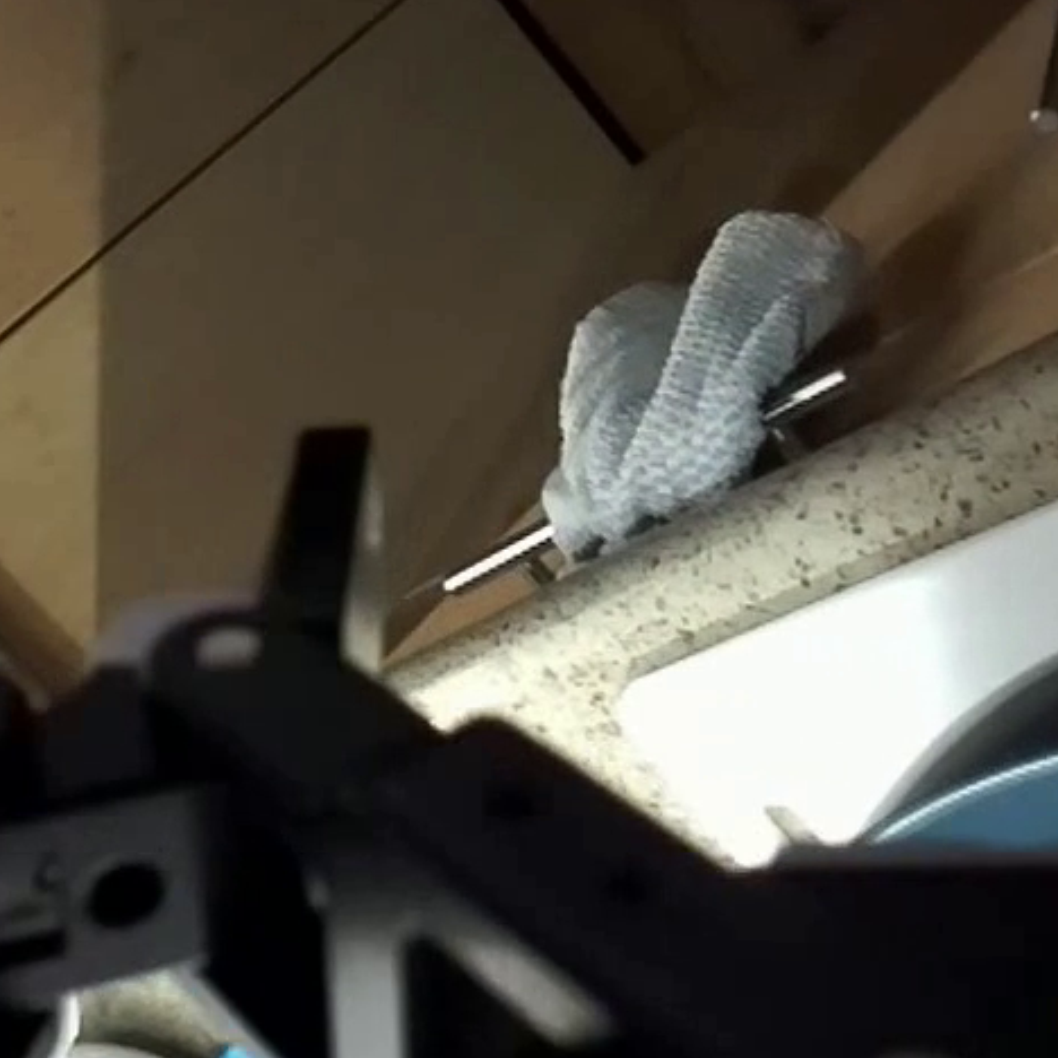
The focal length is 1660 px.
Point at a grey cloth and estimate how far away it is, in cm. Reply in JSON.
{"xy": [683, 353], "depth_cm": 60.9}
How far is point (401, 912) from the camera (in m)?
0.090
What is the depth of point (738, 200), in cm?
98.0
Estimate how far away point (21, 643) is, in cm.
73.1
